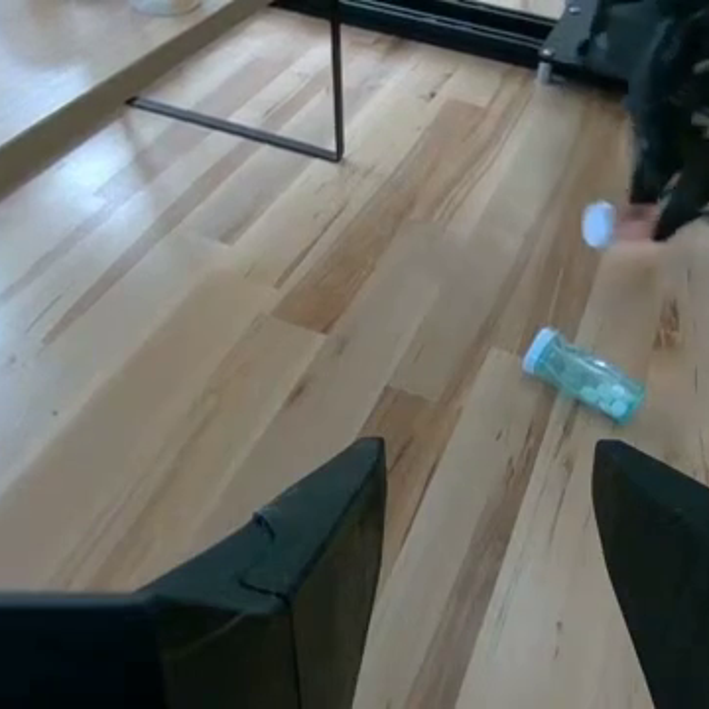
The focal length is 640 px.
**Would swinging the camera left bring the teal bottle at x=583, y=379 closer to the middle of the image?
A) no
B) yes**
A

**If I add a logo on one half, which half makes it overlap the white cap at x=599, y=225, right or left?
A) right
B) left**
A

**Suppose the teal bottle at x=583, y=379 and a cup placed at the exact middle of the image trade positions. Which way does the teal bottle at x=583, y=379 travel, right or left?
A) right
B) left**
B

